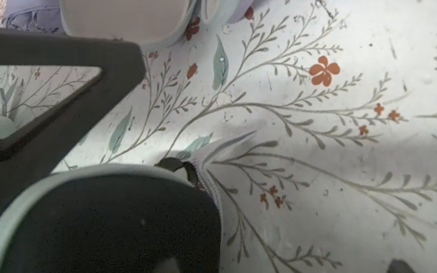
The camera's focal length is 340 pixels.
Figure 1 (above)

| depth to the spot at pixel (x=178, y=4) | 22.5 centimetres |
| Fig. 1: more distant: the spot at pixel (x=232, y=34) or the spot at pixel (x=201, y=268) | The spot at pixel (x=232, y=34) |
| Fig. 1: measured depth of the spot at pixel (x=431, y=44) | 11.8 centimetres |
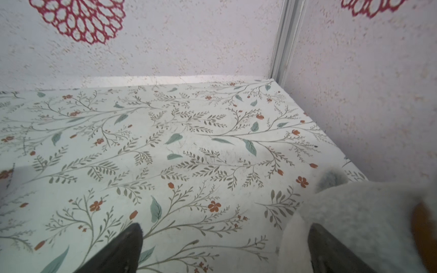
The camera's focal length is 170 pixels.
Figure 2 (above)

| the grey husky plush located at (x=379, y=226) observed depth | 8.3 centimetres |
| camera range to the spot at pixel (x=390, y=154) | 24.5 centimetres |
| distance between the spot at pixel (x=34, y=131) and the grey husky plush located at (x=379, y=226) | 44.7 centimetres |
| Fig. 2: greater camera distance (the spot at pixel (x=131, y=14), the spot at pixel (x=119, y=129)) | The spot at pixel (x=131, y=14) |
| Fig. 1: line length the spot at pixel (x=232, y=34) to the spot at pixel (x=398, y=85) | 10.1 centimetres |
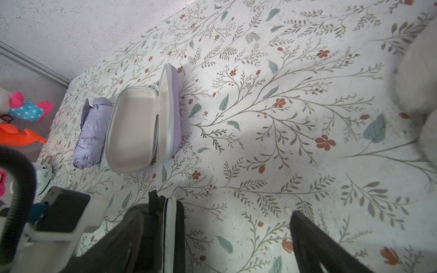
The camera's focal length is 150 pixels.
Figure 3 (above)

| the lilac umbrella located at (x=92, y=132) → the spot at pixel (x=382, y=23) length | 55.7 centimetres |
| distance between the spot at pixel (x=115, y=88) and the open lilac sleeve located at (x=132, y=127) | 23.4 centimetres |
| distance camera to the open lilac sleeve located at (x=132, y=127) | 31.8 centimetres |
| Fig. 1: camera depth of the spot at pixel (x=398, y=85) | 12.5 centimetres |
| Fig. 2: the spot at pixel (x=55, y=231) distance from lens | 18.6 centimetres |
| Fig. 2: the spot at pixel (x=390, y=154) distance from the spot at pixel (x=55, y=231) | 43.9 centimetres |
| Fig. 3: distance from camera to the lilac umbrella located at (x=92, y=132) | 36.1 centimetres |
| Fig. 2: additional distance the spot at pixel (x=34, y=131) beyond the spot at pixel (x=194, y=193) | 7.6 centimetres |
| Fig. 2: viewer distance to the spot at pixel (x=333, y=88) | 33.4 centimetres |
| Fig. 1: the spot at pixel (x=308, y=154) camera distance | 14.9 centimetres |
